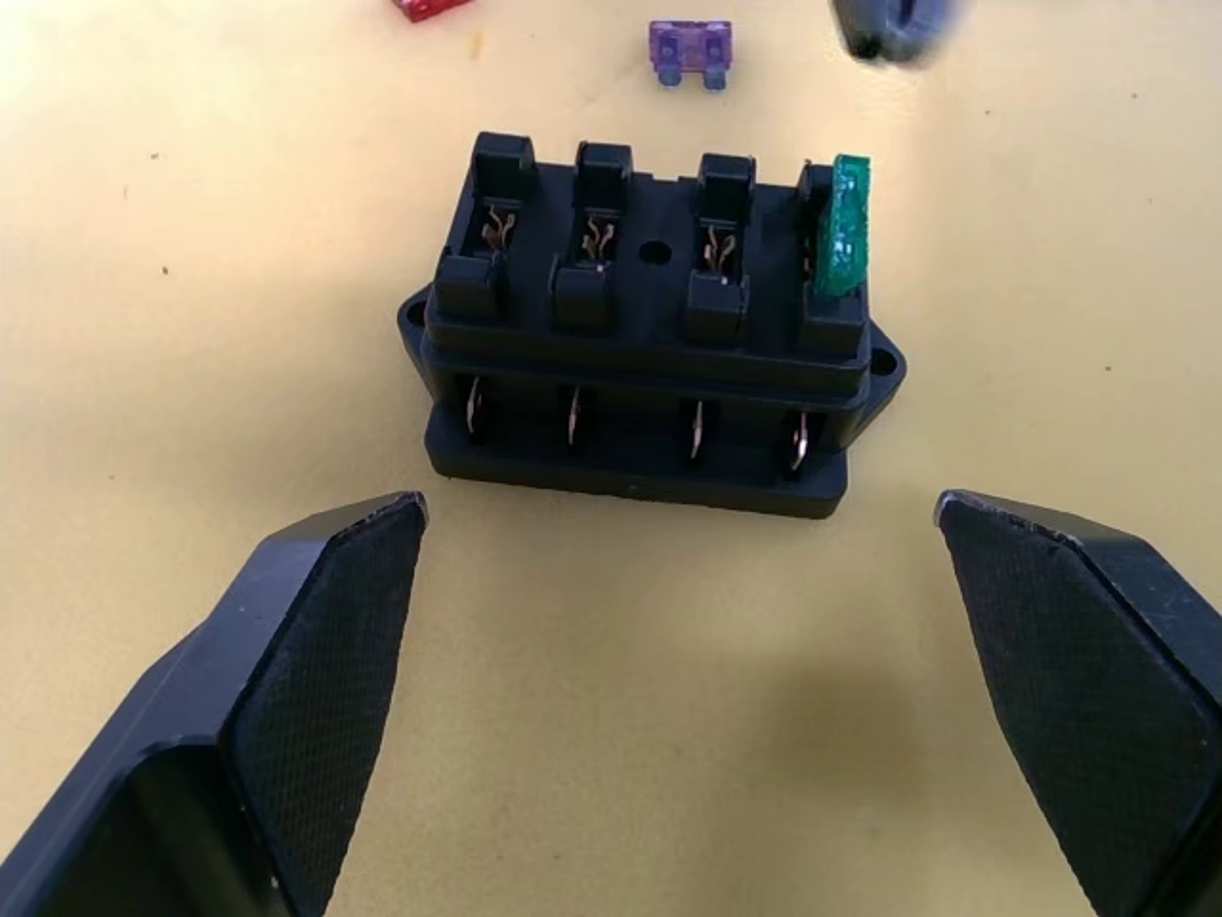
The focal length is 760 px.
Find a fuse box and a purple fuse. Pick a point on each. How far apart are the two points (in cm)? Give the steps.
Fuse box: at (650, 325), depth ≈ 10.2 cm
Purple fuse: at (694, 48), depth ≈ 16.0 cm
Difference in the image plane ≈ 7.0 cm
Depth difference = 16.0 − 10.2 = 5.8 cm
Distance = √(difference in the image plane² + depth difference²) = √(7.0² + 5.8²) = 9.1 cm
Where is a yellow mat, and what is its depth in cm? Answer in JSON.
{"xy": [231, 287], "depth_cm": 13.4}
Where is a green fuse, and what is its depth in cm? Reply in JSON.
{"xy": [844, 226], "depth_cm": 9.5}
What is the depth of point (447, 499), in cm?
11.6
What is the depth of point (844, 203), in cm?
9.6
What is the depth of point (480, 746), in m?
0.097
